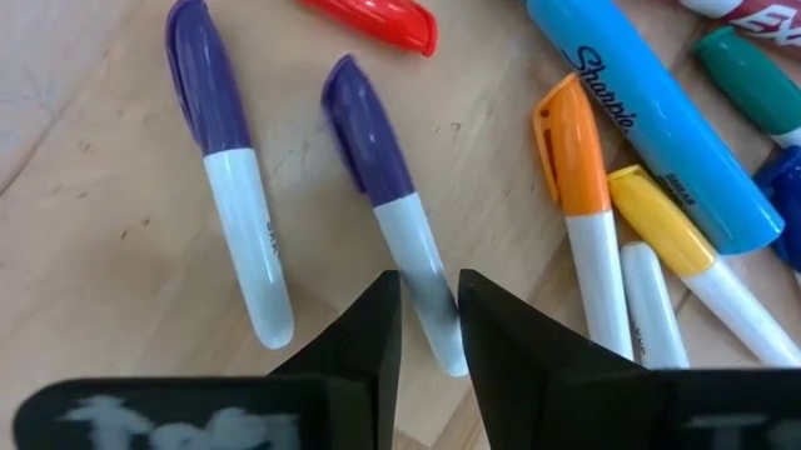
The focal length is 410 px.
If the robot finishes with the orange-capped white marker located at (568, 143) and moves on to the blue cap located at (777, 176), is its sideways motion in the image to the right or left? Right
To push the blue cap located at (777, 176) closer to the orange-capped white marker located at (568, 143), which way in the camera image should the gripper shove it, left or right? Left
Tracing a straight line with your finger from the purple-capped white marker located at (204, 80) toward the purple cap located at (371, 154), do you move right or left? Right
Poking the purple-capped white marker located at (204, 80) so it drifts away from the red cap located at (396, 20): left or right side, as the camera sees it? Right
